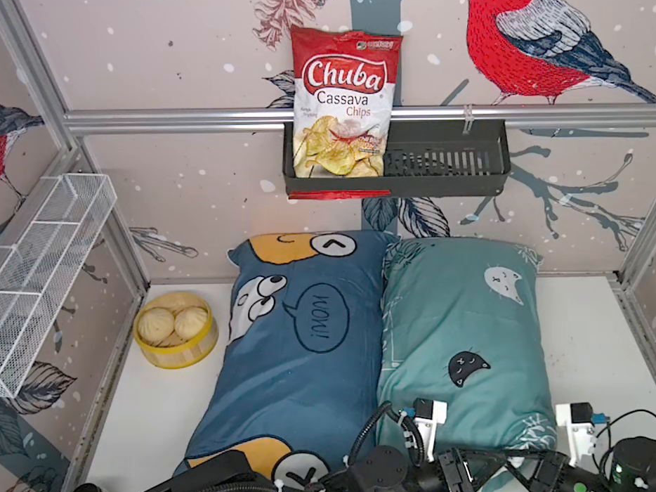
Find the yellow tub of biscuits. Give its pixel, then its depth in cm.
(173, 330), 108.6 cm
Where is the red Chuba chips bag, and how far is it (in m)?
(346, 83), 0.842 m
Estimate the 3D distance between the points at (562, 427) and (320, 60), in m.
0.684
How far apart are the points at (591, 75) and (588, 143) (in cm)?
13.7
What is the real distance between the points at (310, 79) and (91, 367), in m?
0.769
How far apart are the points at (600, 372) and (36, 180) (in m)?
1.139
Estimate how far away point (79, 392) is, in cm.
102.6
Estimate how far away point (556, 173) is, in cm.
108.2
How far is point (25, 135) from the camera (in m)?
0.875
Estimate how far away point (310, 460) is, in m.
0.837
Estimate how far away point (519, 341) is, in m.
0.918
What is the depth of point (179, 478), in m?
0.499
